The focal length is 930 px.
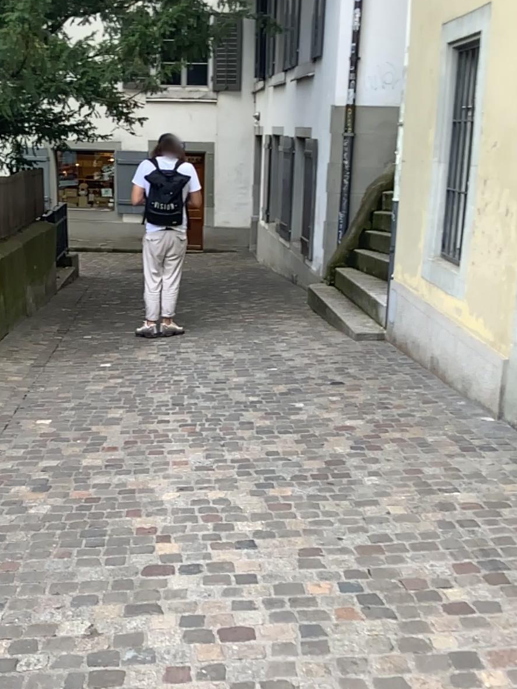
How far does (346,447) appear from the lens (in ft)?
15.5

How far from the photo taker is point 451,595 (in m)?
3.04

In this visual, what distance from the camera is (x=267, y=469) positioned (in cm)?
443

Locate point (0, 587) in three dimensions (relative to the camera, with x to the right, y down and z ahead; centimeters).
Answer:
(-90, 85, 316)

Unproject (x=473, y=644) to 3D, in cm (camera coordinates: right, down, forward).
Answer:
(63, 88, 272)

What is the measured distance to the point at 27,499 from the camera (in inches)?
160

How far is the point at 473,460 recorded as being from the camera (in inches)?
175

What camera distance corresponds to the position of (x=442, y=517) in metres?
3.74

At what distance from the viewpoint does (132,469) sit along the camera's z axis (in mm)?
4500

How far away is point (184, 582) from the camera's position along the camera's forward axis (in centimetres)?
318

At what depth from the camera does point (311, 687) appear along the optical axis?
8.18 ft
